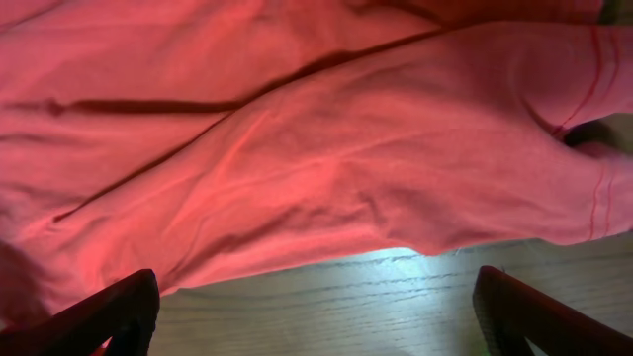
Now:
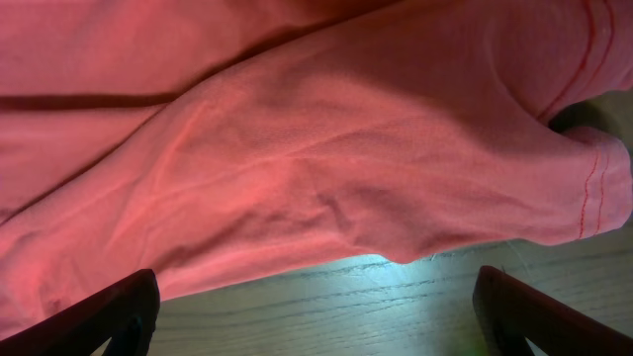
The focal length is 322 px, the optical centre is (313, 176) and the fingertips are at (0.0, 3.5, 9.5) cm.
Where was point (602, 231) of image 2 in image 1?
[611, 234]
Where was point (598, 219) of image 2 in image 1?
[607, 223]
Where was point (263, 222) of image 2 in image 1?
[307, 215]
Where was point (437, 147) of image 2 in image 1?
[466, 156]
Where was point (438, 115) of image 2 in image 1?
[468, 128]
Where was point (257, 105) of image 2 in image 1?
[313, 115]
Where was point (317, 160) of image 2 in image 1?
[361, 163]
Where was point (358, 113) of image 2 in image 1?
[400, 124]
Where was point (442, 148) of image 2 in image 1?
[470, 157]
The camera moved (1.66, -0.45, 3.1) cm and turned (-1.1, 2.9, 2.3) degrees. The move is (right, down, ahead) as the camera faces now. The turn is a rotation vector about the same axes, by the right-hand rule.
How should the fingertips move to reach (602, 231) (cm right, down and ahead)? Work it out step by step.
In image 1: (611, 234)
Lens distortion: small
Without the rotation = (611, 234) rotated by (1.1, -2.9, -2.3) degrees = (583, 214)
Shift in x = 583 − 602 = -19 px
Pixels from centre = 583 − 313 = 270 px
Depth = (focal length × move right − pixels from centre × move ahead) / shift = (322 × 1.66 − 270 × 3.1) / (-19) = (534.52 − 837) / (-19) = -302.48 / (-19) = 15.9 cm
Right of the camera ≈ 14.5 cm
Down from the camera ≈ 2.7 cm
From the fingertips = (right, down, depth) − fingertips = (14.5, 2.7, 15.9) − (0.0, 3.5, 9.5) = (14.5, -0.8, 6.4) cm
Would closing now pinch that exact spot? no
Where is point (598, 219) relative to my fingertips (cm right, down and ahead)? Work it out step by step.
In image 1: (607, 223)
Lens distortion: small
Without the rotation = (607, 223) rotated by (1.1, -2.9, -2.3) degrees = (579, 204)
Shift in x = 579 − 598 = -19 px
Pixels from centre = 579 − 313 = 266 px
Depth = (focal length × move right − pixels from centre × move ahead) / shift = (322 × 1.66 − 266 × 3.1) / (-19) = (534.52 − 824.6) / (-19) = -290.08 / (-19) = 15.3 cm
Right of the camera ≈ 13.7 cm
Down from the camera ≈ 2.0 cm
From the fingertips = (right, down, depth) − fingertips = (13.7, 2.0, 15.3) − (0.0, 3.5, 9.5) = (13.7, -1.5, 5.8) cm
Would closing now pinch that exact spot? no
